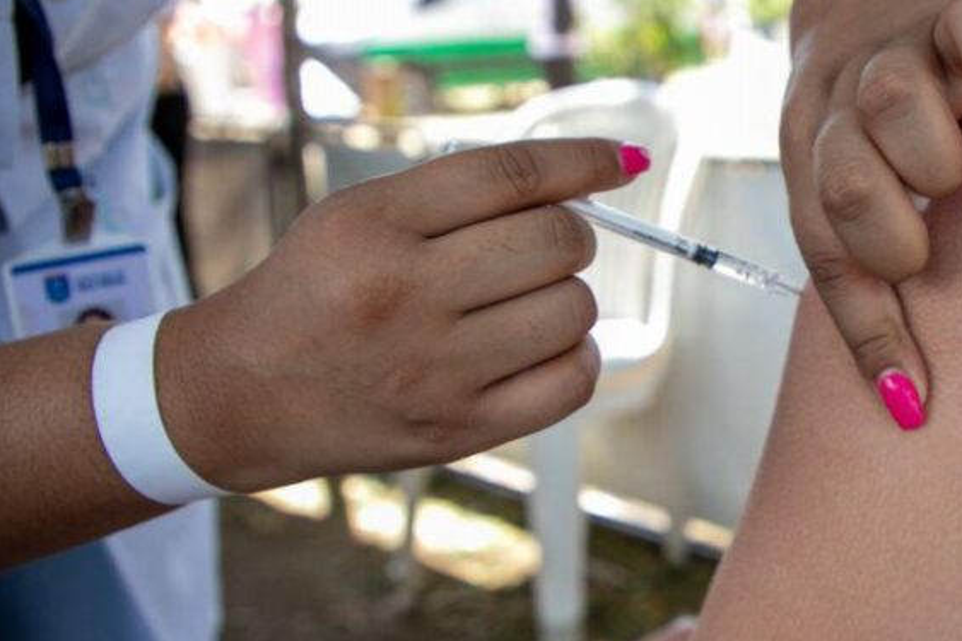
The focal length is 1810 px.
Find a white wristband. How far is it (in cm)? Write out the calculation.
Location: (139, 417)
Opposite edges: (110, 330), (170, 505)
Size in pixels = √((170 − 110)² + (505 − 330)²) = 185 px
Actual size ≈ 5.1 cm
Depth = focal length × actual size / size in pixels = 1810 × 5.1 / 185 = 49.9 cm
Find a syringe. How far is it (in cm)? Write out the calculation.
Location: (684, 248)
Opposite edges: (563, 202), (802, 291)
Size in pixels = √((802 − 563)² + (291 − 202)²) = 255 px
Actual size ≈ 8.0 cm
Depth = focal length × actual size / size in pixels = 1810 × 8.0 / 255 = 56.8 cm
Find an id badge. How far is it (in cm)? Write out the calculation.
Location: (79, 286)
Opposite edges: (7, 298), (149, 276)
Size in pixels = √((149 − 7)² + (298 − 276)²) = 144 px
Actual size ≈ 5.5 cm
Depth = focal length × actual size / size in pixels = 1810 × 5.5 / 144 = 69.1 cm
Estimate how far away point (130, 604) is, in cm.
80.0
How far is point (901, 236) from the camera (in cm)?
47.0
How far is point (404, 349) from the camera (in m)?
0.477
